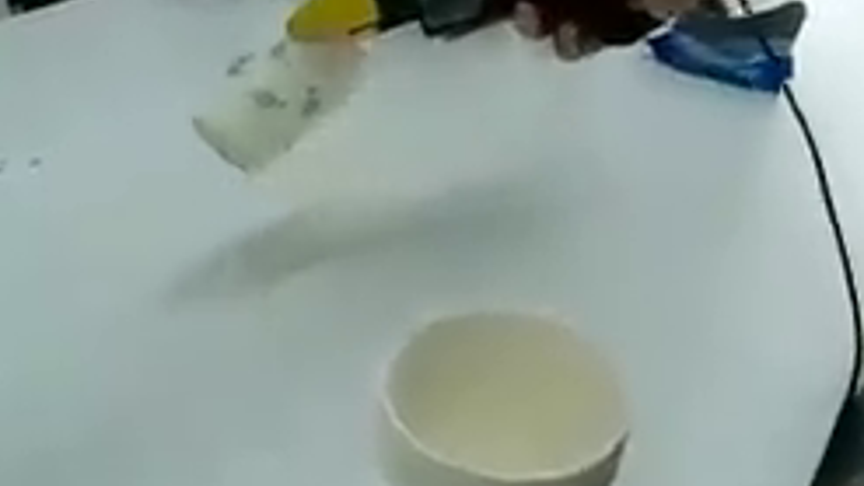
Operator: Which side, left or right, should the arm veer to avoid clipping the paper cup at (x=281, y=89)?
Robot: right
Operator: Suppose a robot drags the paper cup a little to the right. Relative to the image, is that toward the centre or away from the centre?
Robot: toward the centre
